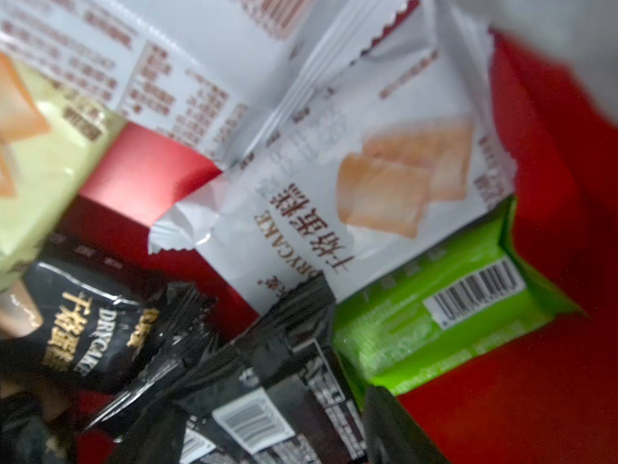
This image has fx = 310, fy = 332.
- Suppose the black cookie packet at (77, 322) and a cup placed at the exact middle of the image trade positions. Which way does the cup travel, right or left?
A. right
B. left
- B.
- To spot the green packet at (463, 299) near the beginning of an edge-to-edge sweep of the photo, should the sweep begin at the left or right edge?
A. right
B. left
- A.
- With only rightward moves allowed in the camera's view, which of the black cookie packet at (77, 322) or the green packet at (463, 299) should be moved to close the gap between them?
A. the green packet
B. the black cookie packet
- B.
